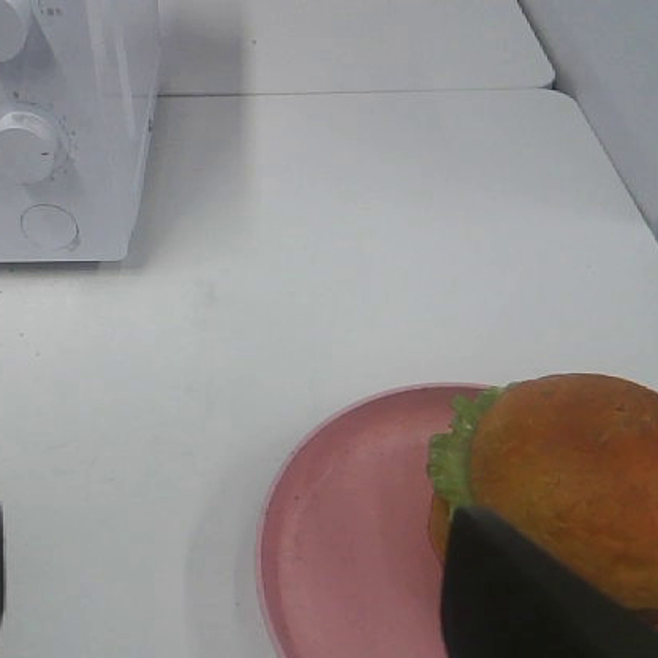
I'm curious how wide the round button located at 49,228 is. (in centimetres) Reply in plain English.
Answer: About 3.4 centimeters across.
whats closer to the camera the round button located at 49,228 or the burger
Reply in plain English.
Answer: The burger is nearer the lens.
